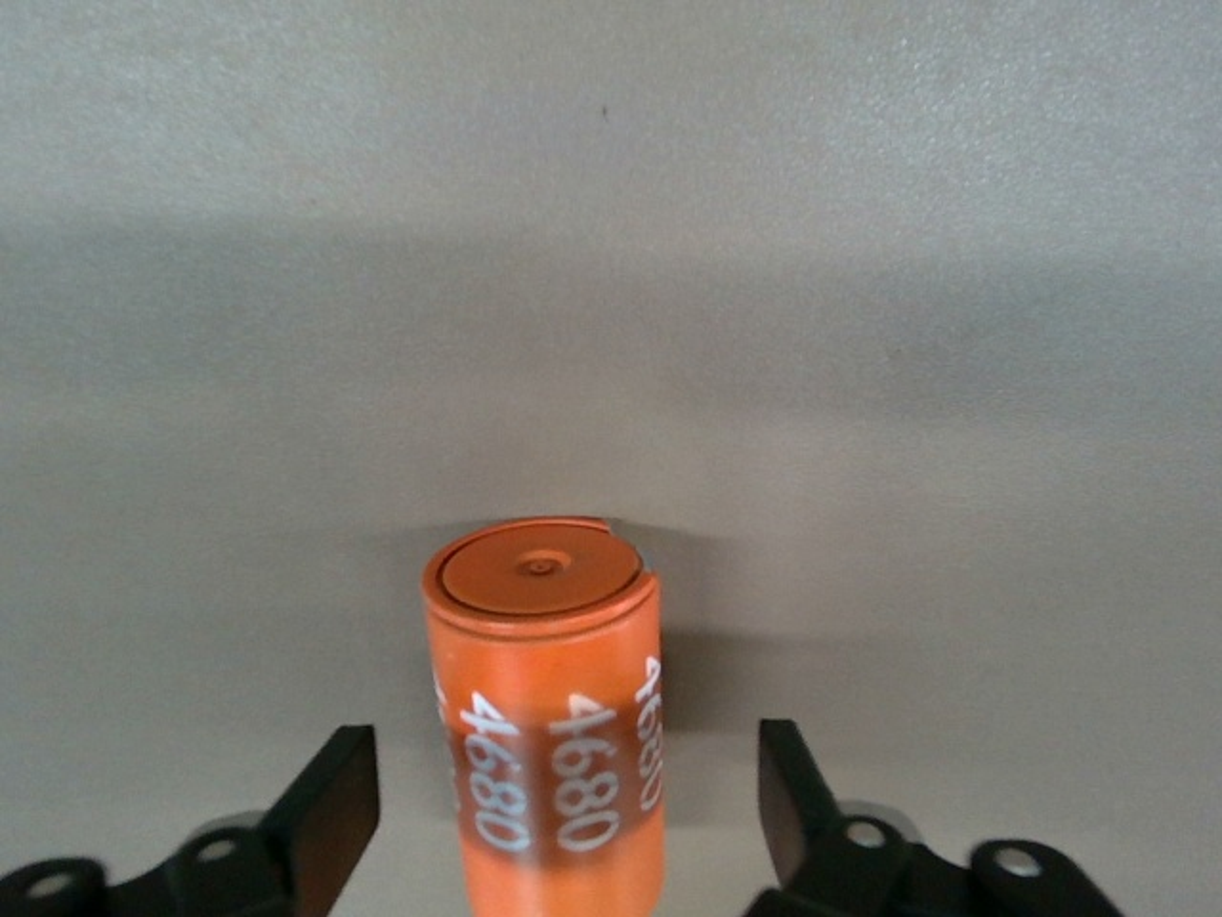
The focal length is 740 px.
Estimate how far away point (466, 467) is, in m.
0.16
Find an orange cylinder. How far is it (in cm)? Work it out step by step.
Pixel: (541, 606)
Endpoints: (441, 719), (659, 716)
Span in pixels = √((659 − 441)² + (719 − 716)²) = 218 px
True span ≈ 4.1 cm
Distance from the camera = focal length × true span ÷ span in pixels = 740 × 4.1 ÷ 218 = 13.9 cm
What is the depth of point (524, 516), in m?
0.16
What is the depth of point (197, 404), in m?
0.15
